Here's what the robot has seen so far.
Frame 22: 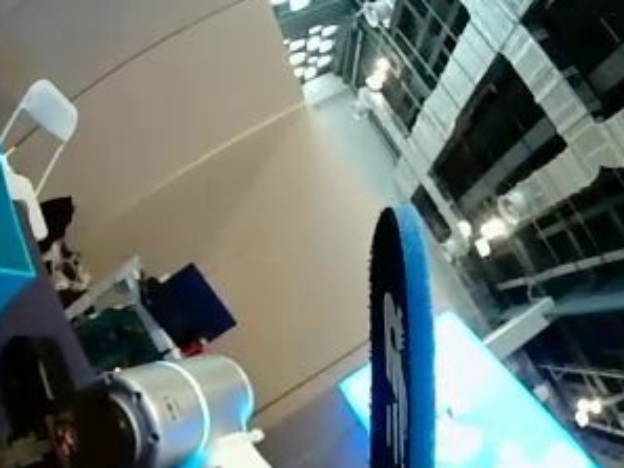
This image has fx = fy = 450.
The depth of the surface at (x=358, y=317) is 2.23 m.
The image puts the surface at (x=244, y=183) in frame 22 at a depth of 2.58 m.
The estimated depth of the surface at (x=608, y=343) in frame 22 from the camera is 5.55 m.
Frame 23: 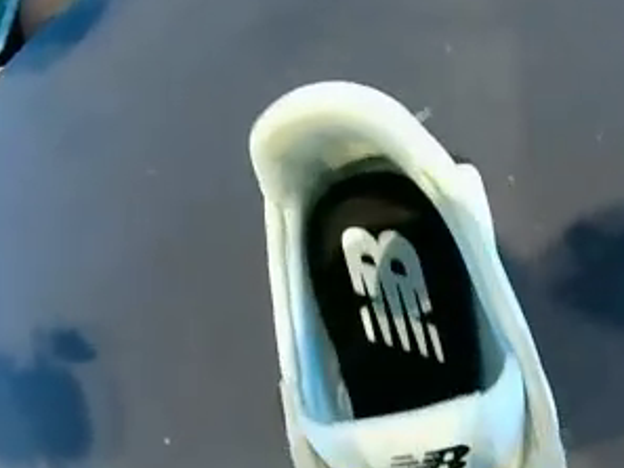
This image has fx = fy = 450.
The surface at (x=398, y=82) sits 0.23 m from the camera.
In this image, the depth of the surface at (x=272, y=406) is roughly 0.23 m.
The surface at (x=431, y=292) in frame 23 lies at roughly 0.17 m from the camera.
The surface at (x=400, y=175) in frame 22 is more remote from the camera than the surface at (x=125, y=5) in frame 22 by 6.51 m.
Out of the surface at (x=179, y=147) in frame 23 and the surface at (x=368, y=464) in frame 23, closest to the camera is the surface at (x=368, y=464) in frame 23.
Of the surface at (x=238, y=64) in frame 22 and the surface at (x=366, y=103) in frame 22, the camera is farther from the surface at (x=366, y=103) in frame 22.
